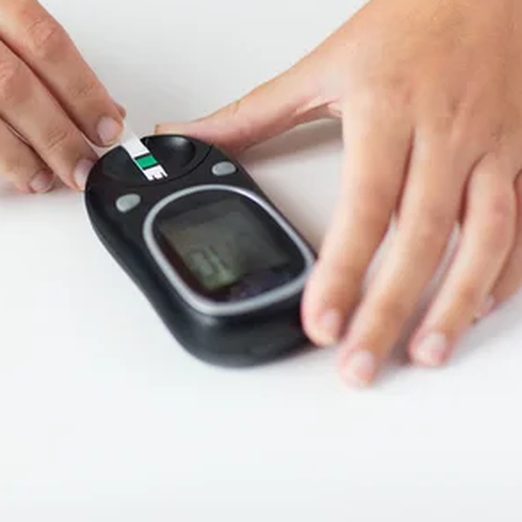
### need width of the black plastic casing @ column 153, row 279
The width of the black plastic casing @ column 153, row 279 is 5.0 centimeters.

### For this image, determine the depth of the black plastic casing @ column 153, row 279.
Looking through the camera, the black plastic casing @ column 153, row 279 is about 52.0 centimeters away.

